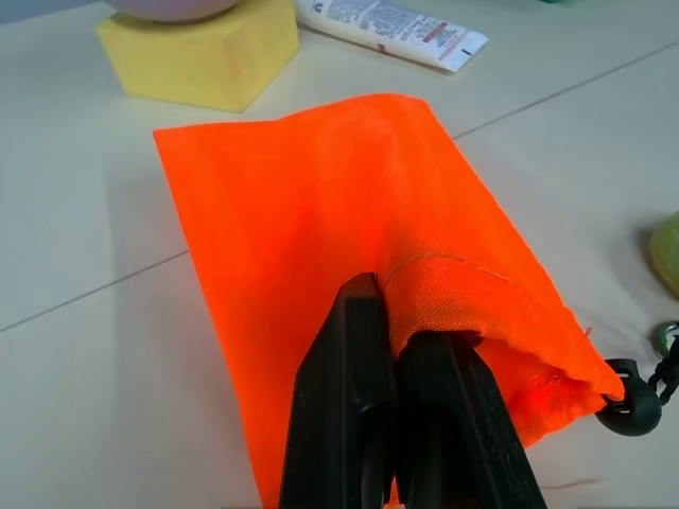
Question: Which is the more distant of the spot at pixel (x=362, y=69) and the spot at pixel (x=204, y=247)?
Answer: I think the spot at pixel (x=362, y=69).

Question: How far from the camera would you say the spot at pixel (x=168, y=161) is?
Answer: About 20.8 centimetres.

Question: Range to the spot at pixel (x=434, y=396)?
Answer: Maybe 6.1 centimetres.

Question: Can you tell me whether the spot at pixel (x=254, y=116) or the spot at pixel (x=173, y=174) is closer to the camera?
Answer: Should be the spot at pixel (x=173, y=174).

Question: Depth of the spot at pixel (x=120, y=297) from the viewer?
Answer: Its depth is about 18.8 centimetres.

